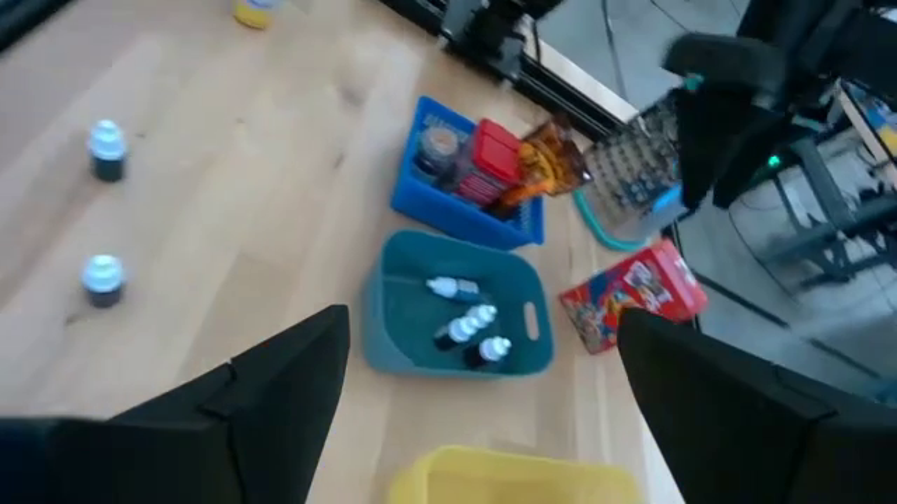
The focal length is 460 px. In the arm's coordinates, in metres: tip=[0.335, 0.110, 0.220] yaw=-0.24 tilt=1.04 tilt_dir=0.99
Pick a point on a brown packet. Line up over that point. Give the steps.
Brown packet: pixel (551, 158)
Where the gripper would land: (271, 465)
Offset right in the picture ≈ 0.186 m
Offset up in the picture ≈ 0.274 m
Picture right, in the arm's axes = (cos(yaw), sin(yaw)) = (cos(-0.24), sin(-0.24)) = (0.971, -0.238)
Picture up, in the arm's axes = (-sin(yaw), cos(yaw)) = (0.238, 0.971)
Move = offset right × picture right + offset up × picture up = 0.186 × (0.971, -0.238) + 0.274 × (0.238, 0.971) = (0.246, 0.222) m
Target = tip + move = (0.335, 0.110) + (0.246, 0.222) = (0.581, 0.332) m
Distance to move = √(0.246² + 0.222²) = 0.331 m
Lined up to begin with (within 0.02 m)? 0.331 ≥ 0.02, so no
